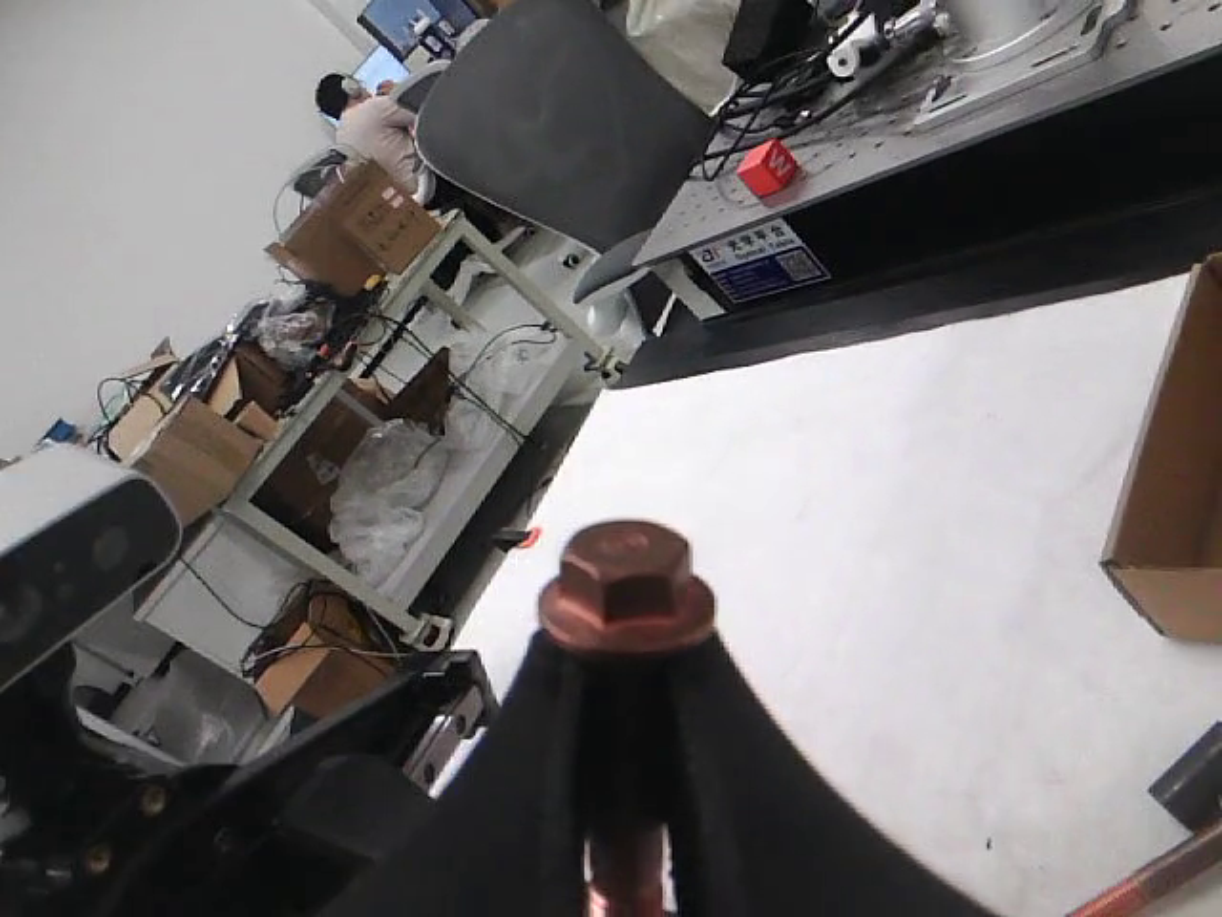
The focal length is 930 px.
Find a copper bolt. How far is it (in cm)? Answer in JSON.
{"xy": [625, 593], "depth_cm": 9.7}
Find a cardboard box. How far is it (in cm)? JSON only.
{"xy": [193, 453], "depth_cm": 171.0}
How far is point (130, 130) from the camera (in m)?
3.096
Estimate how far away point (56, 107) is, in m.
2.993
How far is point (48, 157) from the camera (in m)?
2.978
